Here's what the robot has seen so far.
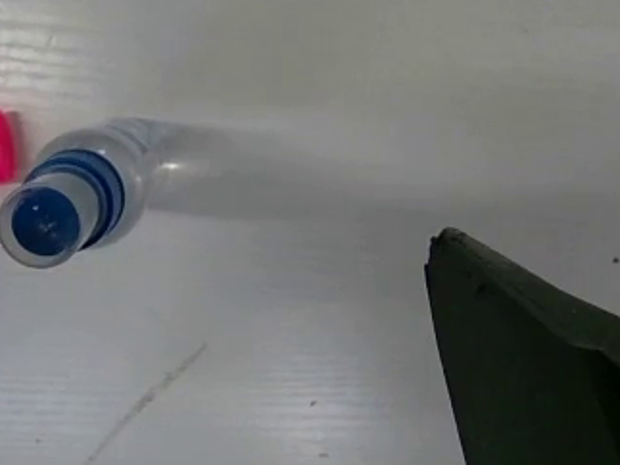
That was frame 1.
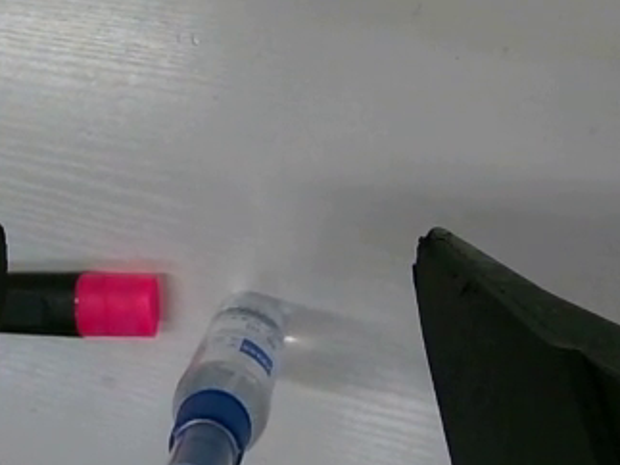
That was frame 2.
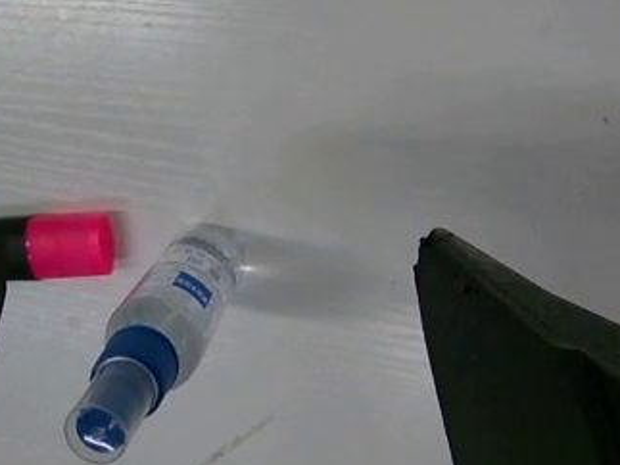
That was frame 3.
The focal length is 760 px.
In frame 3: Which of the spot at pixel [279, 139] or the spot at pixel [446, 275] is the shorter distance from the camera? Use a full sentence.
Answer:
For the spot at pixel [279, 139] versus the spot at pixel [446, 275], closer to the camera is the spot at pixel [446, 275].
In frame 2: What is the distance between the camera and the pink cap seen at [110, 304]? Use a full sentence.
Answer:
Seen from the camera, the pink cap seen at [110, 304] lies at a depth of 0.309m.
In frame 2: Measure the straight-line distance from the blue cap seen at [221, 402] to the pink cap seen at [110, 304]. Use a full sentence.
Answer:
The segment joining the blue cap seen at [221, 402] and the pink cap seen at [110, 304] has a length of 0.098m.
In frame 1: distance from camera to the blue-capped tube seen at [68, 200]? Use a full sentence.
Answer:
The distance from the camera to the blue-capped tube seen at [68, 200] is 0.144m.
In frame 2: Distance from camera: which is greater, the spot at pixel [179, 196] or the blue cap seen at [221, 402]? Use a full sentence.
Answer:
As for the spot at pixel [179, 196] and the blue cap seen at [221, 402], the farther away is the spot at pixel [179, 196].
